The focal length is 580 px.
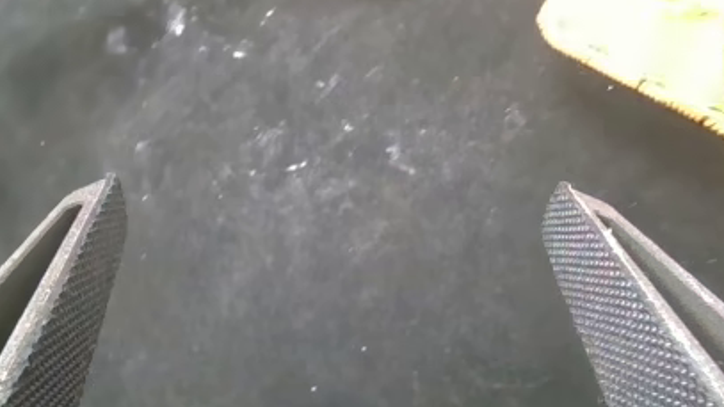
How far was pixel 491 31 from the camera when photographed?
0.336 m

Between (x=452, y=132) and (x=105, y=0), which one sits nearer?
(x=452, y=132)

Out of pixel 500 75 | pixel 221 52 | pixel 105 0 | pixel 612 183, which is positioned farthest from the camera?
pixel 105 0

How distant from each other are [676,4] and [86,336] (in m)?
0.249

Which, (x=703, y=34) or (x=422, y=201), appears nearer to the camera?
(x=703, y=34)

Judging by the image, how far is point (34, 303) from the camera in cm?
9.1

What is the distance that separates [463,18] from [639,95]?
0.340 ft

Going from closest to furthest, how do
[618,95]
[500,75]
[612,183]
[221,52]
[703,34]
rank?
[703,34], [612,183], [618,95], [500,75], [221,52]

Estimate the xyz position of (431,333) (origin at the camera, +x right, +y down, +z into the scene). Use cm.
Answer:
(3.1, 5.9, 26.4)

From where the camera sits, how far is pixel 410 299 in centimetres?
27.3

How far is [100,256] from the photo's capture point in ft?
0.372

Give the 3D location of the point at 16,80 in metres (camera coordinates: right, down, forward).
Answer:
(-0.260, -0.093, 0.411)

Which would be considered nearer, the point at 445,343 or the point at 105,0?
the point at 445,343

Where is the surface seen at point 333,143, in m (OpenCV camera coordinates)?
(-0.017, -0.033, 0.324)

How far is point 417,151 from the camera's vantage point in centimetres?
31.0

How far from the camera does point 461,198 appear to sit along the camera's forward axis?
0.958 ft

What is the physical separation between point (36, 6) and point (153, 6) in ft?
0.396

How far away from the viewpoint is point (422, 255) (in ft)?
0.926

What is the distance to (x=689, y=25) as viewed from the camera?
9.82 inches

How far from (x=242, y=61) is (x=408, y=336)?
0.208 metres

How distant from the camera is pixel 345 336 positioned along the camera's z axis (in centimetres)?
27.1

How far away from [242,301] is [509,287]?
129mm

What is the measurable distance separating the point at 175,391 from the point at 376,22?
0.242 meters
